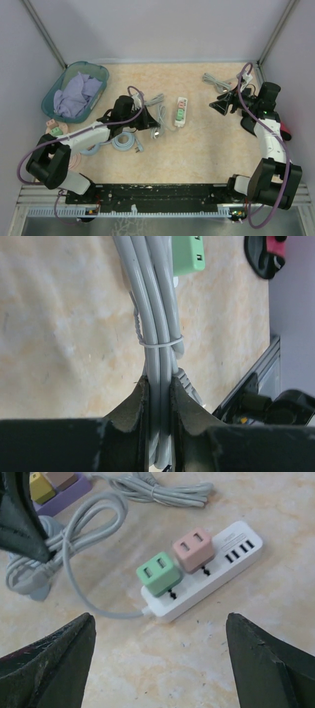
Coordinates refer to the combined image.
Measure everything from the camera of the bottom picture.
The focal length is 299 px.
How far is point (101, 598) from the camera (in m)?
0.45
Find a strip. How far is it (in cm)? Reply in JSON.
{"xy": [202, 580], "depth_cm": 36.4}
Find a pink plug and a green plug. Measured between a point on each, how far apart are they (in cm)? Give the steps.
Pink plug: pixel (193, 548), depth ≈ 33.4 cm
Green plug: pixel (158, 573), depth ≈ 32.2 cm
Difference across the image ≈ 4.7 cm
Depth difference = 33.4 − 32.2 = 1.2 cm
Distance = √(difference across the image² + depth difference²) = √(4.7² + 1.2²) = 4.9 cm
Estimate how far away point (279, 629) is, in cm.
33.8
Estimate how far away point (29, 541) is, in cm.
34.0
